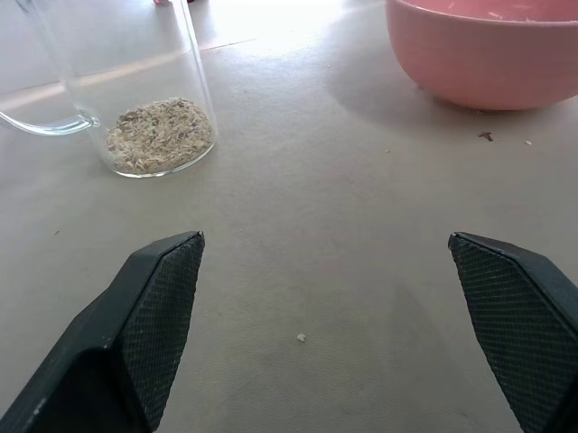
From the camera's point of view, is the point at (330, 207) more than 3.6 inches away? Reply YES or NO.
YES
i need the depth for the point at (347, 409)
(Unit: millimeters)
93 millimeters
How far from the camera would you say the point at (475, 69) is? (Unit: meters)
0.166 meters
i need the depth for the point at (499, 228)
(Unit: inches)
5.2 inches
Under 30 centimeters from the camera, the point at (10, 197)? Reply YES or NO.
YES
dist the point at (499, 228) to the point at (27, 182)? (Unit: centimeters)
21.2 centimeters
